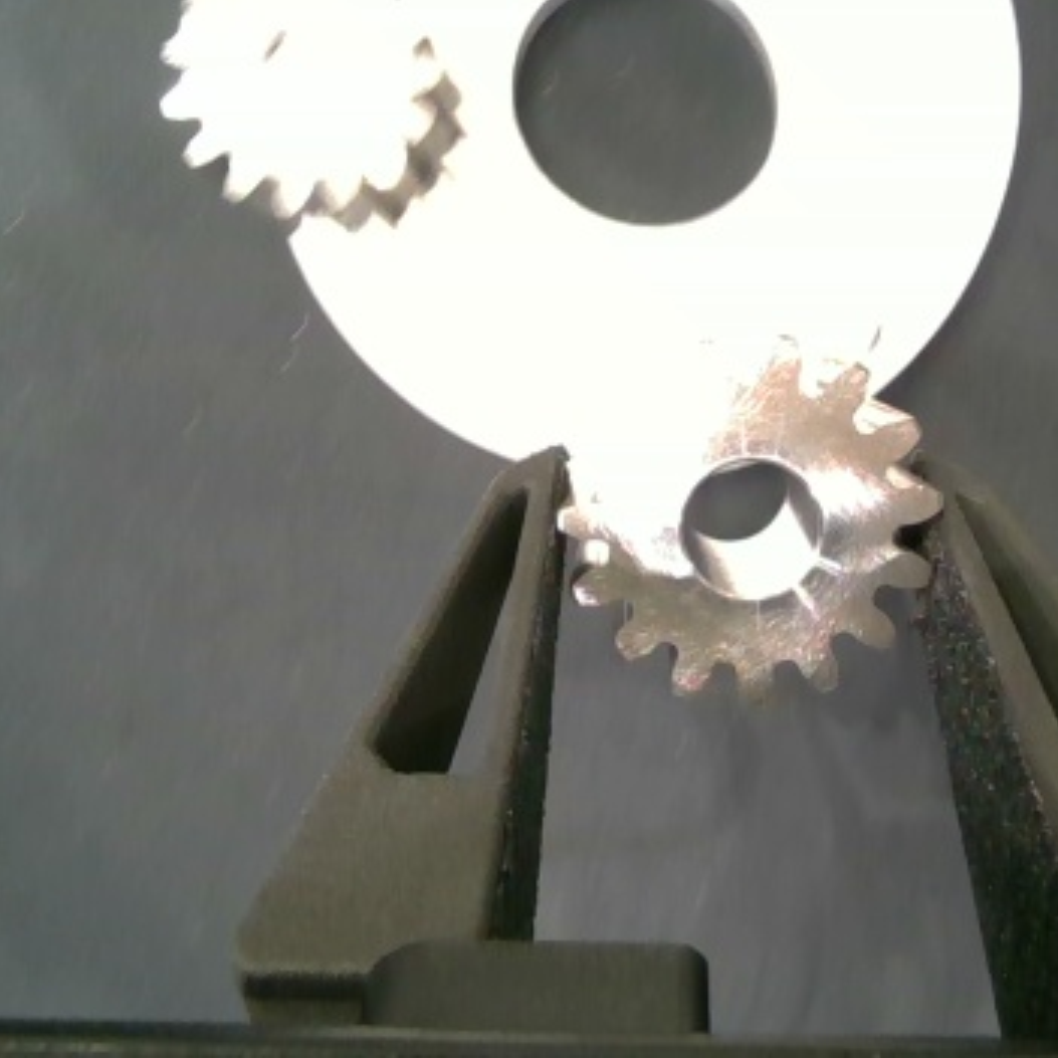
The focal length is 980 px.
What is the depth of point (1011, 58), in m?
0.18
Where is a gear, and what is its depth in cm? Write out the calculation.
Location: (749, 601)
Edge pixels: (629, 611), (899, 464)
Span in the image = √((899 - 629)² + (611 - 464)²) = 307 px
Physical span ≈ 3.3 cm
Depth = focal length · physical span / span in the image = 980 · 3.3 / 307 = 10.5 cm
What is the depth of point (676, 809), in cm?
19.8
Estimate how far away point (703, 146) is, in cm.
18.7
